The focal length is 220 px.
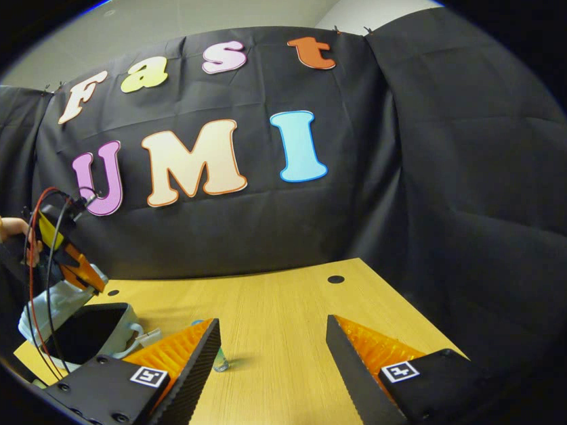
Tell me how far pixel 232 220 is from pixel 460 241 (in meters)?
0.865

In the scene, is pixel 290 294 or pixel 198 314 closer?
pixel 198 314

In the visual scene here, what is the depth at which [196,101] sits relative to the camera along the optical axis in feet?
2.401

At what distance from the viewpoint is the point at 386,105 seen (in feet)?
2.778

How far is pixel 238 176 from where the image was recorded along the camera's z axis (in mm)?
756

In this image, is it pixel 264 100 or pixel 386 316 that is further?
pixel 264 100

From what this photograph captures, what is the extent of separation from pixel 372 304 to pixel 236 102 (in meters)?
0.915

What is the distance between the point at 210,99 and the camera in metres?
0.740

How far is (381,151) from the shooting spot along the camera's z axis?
0.848 metres

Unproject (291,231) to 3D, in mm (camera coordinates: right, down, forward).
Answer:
(30, 79, 797)

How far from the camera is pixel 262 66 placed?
762 mm

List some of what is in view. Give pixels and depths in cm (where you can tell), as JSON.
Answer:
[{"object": "suitcase", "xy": [91, 332]}, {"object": "table", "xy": [279, 397]}, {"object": "tube", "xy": [222, 363], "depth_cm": 31.6}]

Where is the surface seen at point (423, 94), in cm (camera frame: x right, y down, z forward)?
(60.2, -58.5, 65.6)

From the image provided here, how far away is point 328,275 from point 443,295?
21.15 inches

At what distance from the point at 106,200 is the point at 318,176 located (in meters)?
0.851

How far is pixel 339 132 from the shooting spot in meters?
0.809

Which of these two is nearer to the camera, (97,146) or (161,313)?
(161,313)

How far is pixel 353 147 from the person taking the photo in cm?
80.9
